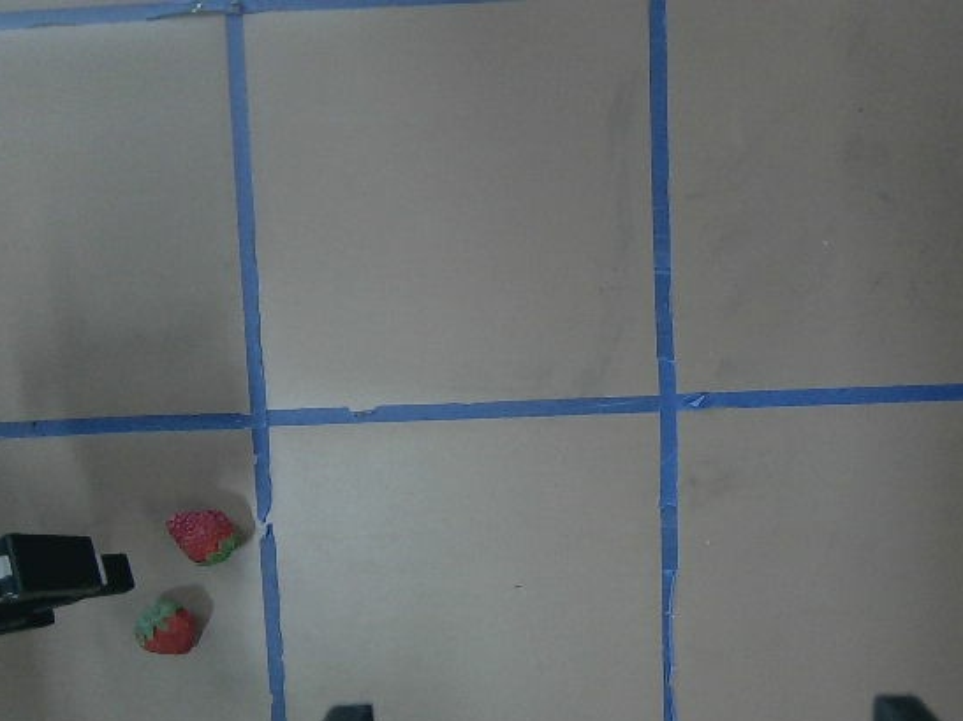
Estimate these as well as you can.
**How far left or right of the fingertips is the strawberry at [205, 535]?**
21.7 cm left

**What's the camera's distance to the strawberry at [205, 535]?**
46.7 cm

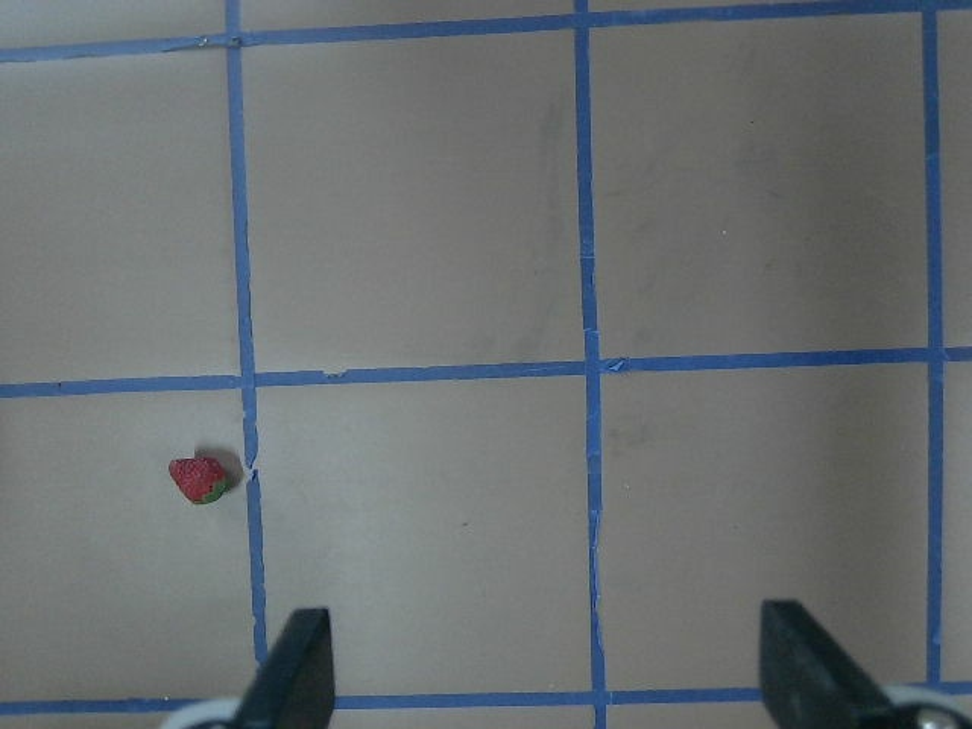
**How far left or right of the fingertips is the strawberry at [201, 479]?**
21.0 cm left

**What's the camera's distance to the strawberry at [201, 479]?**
47.7 cm

